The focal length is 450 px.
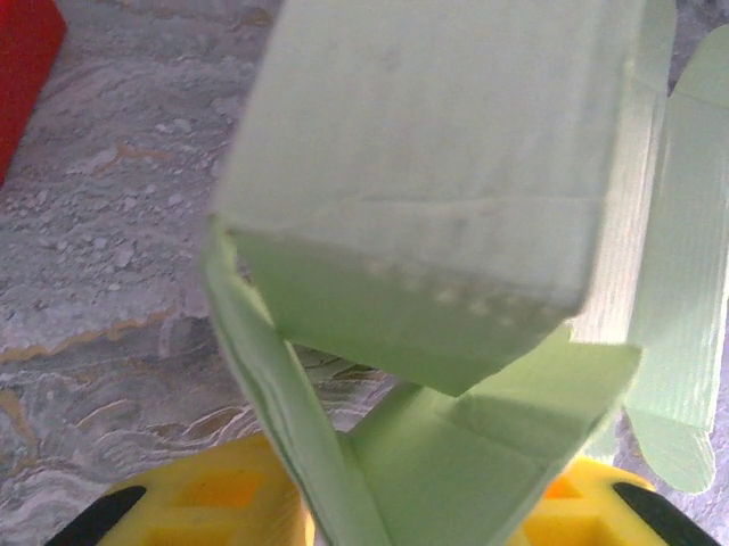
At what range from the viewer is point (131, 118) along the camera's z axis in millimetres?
135

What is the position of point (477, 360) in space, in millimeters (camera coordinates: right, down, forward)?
(15, 12, 63)

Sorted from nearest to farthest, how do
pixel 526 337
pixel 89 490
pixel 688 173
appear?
1. pixel 526 337
2. pixel 89 490
3. pixel 688 173

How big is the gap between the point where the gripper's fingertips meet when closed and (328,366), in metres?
0.055

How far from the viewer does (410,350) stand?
0.217ft

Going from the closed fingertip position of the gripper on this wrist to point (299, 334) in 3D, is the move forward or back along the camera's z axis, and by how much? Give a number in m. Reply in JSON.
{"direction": "back", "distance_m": 0.023}

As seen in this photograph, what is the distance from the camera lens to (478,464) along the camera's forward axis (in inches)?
2.71

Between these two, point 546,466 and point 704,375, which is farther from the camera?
point 704,375

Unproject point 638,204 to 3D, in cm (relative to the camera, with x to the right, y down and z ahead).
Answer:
(11.1, -2.9, 18.3)

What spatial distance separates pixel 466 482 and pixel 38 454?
0.119m

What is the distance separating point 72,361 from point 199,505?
0.285 ft

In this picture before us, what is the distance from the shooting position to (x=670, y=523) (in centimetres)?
5.4

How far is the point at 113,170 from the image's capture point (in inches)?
5.21

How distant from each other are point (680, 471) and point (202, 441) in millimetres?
191

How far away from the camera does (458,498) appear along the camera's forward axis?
6.3 cm

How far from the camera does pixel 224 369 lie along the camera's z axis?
13.6 centimetres

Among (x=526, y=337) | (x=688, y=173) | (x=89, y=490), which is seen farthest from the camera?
(x=688, y=173)

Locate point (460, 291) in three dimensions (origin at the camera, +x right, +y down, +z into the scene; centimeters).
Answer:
(1.0, 0.2, 5.0)

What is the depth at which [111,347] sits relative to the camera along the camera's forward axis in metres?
0.127

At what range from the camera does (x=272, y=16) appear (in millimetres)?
152

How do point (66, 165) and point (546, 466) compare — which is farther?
point (66, 165)

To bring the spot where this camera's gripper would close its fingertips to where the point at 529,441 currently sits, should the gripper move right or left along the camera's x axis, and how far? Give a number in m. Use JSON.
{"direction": "right", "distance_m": 0.025}

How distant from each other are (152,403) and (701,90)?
26.0cm

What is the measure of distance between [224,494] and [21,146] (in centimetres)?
11.7

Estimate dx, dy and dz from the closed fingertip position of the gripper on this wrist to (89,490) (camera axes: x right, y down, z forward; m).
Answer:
(-0.079, 0.025, 0.029)

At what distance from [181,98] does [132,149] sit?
2.2cm

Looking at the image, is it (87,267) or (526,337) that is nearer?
(526,337)
